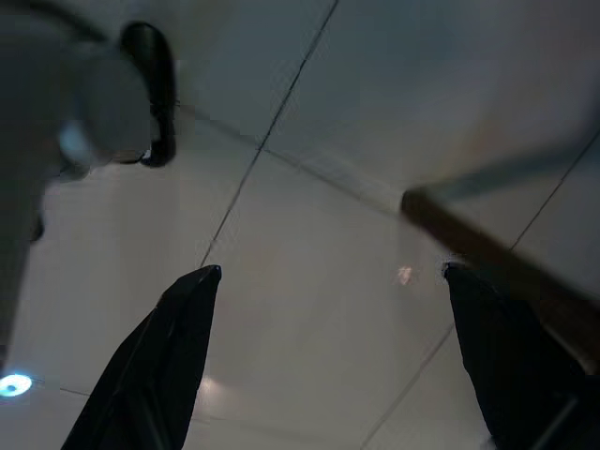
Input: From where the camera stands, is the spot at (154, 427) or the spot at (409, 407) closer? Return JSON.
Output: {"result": "spot at (154, 427)"}
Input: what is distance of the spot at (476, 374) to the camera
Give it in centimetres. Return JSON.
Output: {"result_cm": 9.3}
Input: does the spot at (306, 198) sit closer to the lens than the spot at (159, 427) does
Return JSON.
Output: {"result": false}
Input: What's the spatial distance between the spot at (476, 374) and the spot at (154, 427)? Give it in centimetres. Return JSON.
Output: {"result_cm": 7.4}
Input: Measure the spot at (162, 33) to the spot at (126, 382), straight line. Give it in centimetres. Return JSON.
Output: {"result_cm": 53.3}
